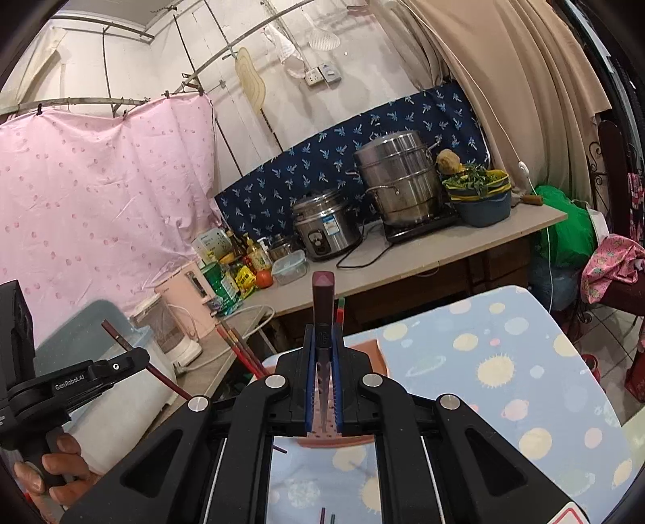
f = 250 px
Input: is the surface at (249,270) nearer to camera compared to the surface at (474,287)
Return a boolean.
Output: False
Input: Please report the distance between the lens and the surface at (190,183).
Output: The camera is 108.7 cm from the surface at (190,183).
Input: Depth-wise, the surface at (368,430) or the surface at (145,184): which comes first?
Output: Should be the surface at (368,430).
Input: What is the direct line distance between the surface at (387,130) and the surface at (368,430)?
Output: roughly 121.2 cm
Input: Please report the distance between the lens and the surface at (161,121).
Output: Depth: 90.1 cm.
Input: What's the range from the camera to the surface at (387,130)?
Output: Around 101.1 cm.
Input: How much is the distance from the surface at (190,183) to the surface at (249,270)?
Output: 55.2 cm or so.
